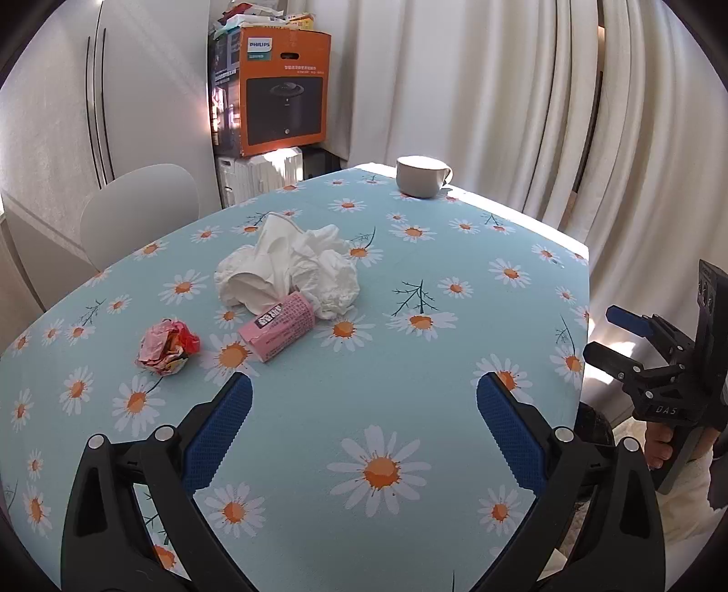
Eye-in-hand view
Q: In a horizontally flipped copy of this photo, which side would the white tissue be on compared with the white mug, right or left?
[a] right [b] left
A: [a]
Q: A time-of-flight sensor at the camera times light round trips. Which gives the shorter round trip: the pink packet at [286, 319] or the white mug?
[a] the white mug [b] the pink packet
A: [b]
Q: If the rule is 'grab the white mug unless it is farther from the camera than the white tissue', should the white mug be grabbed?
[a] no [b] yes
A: [a]
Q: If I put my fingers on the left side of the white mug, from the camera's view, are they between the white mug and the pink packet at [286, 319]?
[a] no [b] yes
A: [b]
